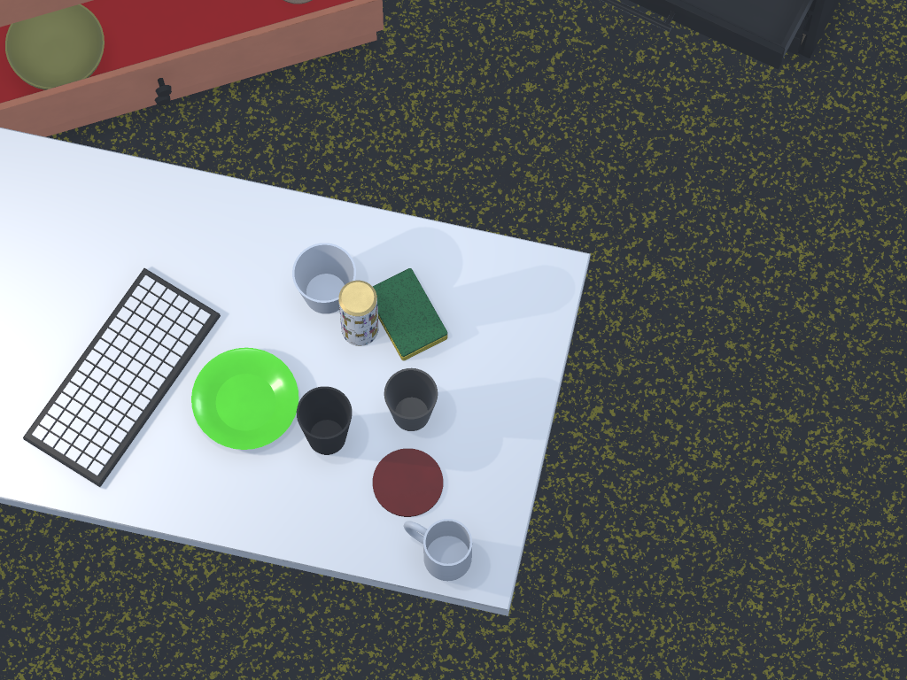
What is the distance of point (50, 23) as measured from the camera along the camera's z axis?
555.5cm

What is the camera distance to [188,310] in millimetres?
4585

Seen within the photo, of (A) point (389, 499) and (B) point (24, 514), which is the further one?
(B) point (24, 514)

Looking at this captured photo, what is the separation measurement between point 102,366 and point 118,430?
3.89 inches

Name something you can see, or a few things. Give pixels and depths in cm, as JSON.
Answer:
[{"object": "cup", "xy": [411, 397], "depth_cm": 455.7}, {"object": "keyboard", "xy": [121, 377], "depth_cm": 455.2}]

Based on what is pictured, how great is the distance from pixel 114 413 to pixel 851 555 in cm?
147.6

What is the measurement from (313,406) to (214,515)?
8.10 inches

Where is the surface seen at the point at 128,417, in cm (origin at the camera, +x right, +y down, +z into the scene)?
(-45.5, 10.9, 453.6)

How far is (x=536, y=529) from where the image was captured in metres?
5.45

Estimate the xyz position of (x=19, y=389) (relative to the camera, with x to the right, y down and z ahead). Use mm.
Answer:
(-611, 69, 4564)

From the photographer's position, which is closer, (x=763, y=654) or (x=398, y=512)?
(x=398, y=512)

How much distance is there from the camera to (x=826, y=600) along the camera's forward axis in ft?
17.74

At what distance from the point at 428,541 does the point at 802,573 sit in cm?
115.2

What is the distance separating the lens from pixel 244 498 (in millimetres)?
4513

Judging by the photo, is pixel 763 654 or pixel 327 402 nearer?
pixel 327 402

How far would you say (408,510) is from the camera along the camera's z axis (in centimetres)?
450.3

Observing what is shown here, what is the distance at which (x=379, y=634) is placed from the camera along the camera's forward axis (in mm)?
5385

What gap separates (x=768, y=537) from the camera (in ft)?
17.86
